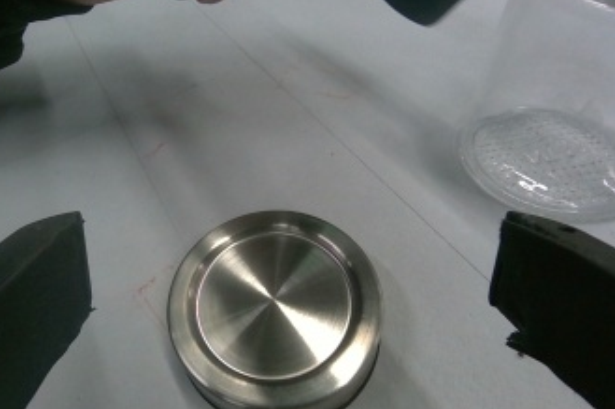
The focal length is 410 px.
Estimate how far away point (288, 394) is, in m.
0.115
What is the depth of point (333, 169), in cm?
19.2
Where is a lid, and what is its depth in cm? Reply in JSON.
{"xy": [273, 309], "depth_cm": 13.3}
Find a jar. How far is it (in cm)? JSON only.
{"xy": [567, 155], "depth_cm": 18.2}
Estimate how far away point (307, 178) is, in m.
0.191
